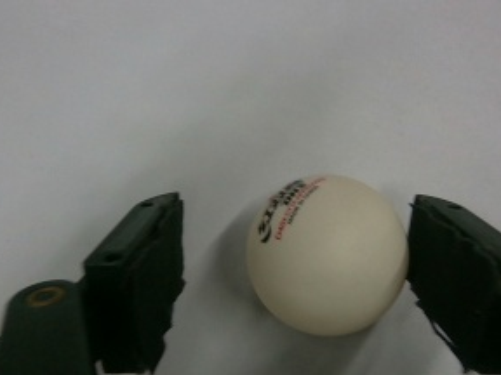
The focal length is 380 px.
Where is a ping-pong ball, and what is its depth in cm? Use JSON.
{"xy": [326, 247], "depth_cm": 8.1}
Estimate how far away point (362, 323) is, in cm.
8.9
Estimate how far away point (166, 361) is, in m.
0.110
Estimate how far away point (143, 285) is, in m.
0.071
